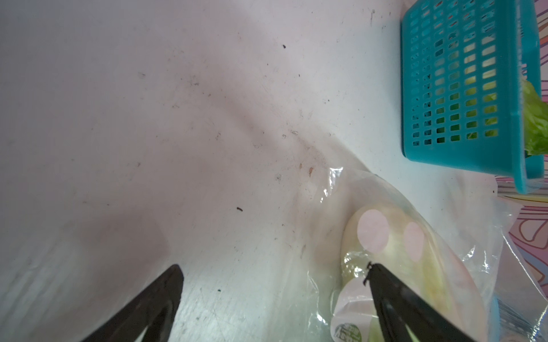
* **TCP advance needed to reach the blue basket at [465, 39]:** 17cm
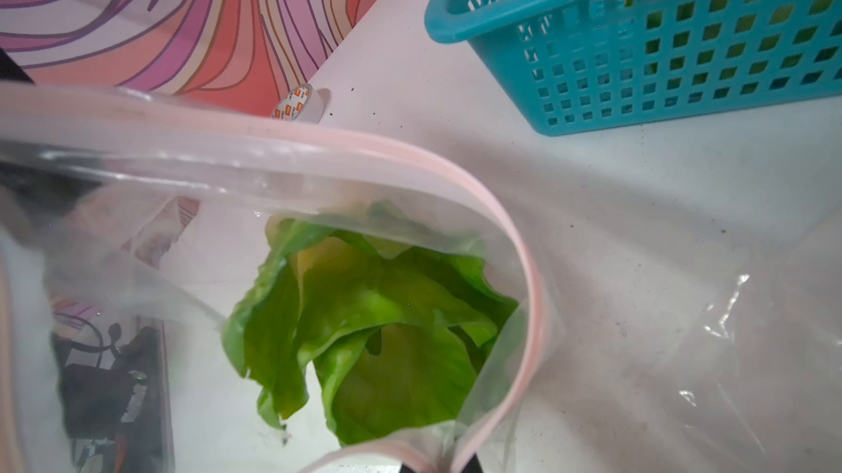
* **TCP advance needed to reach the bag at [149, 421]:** 16cm
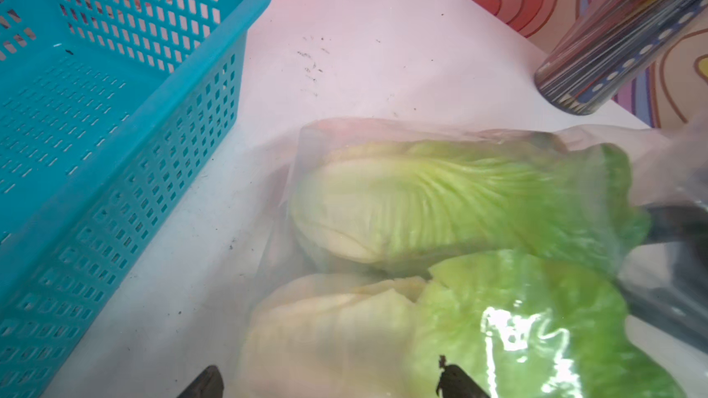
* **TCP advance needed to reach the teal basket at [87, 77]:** 24cm
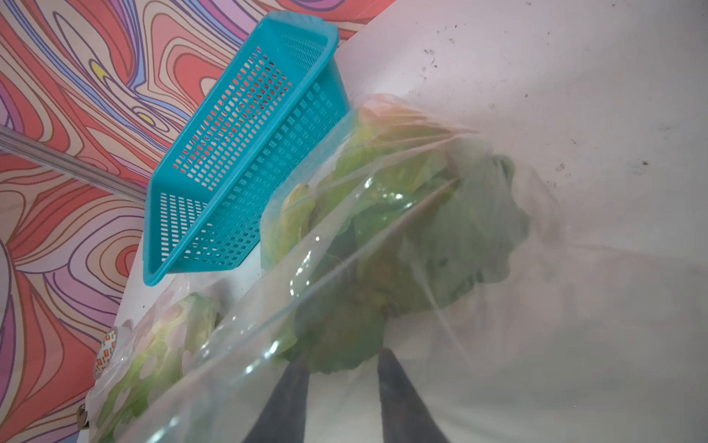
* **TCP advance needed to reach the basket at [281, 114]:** 21cm
